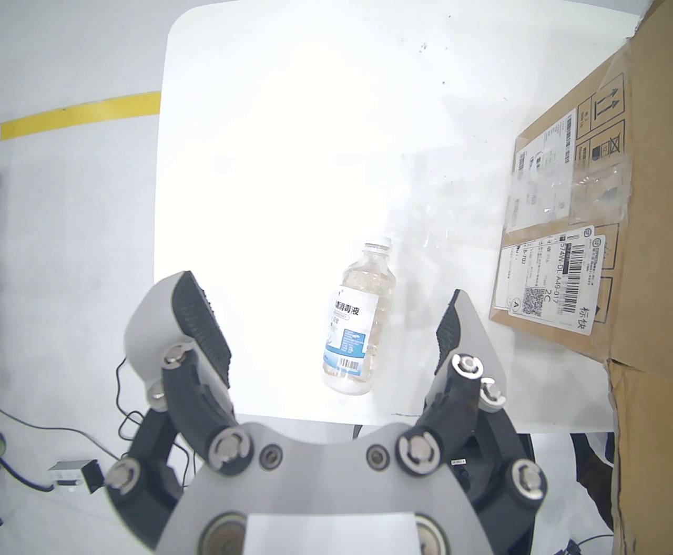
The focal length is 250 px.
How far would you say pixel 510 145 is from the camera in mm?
307

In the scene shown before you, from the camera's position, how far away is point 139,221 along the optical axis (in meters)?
1.00

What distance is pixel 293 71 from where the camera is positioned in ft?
1.11

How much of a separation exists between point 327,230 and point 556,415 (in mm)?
391

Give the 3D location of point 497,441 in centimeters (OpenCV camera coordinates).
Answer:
(5.1, 4.9, 7.2)

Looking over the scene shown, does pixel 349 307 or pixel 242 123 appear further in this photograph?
pixel 242 123

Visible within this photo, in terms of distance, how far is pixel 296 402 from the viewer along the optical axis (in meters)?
0.35

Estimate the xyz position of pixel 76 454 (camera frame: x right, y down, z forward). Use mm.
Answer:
(-1160, 808, 1045)

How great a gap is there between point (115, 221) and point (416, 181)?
4.013 feet

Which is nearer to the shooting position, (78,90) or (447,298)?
(447,298)

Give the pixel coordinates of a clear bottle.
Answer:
(357,321)

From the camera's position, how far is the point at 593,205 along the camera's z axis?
172 mm

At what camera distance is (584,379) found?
30.6 cm

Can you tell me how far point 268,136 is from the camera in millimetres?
343

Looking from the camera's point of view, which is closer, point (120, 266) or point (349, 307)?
point (349, 307)

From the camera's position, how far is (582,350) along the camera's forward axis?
17.4 centimetres

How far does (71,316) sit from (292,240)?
1.29 m

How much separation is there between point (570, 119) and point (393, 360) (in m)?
0.31
